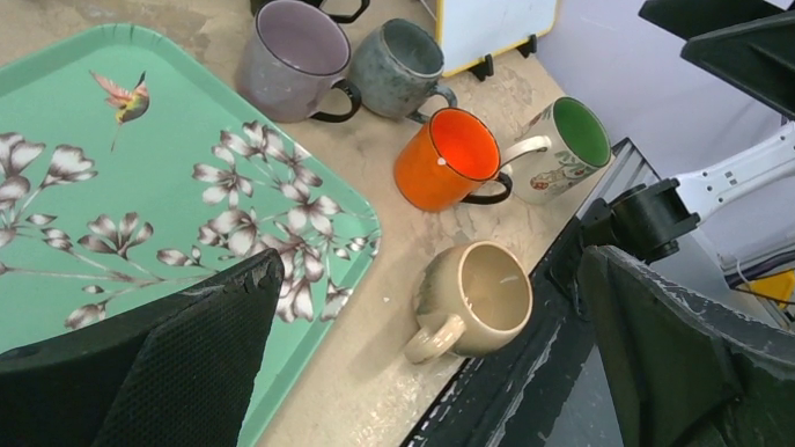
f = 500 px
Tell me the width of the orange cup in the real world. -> About 4.6 inches
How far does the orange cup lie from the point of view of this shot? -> About 20.0 inches
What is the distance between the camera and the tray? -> About 13.7 inches
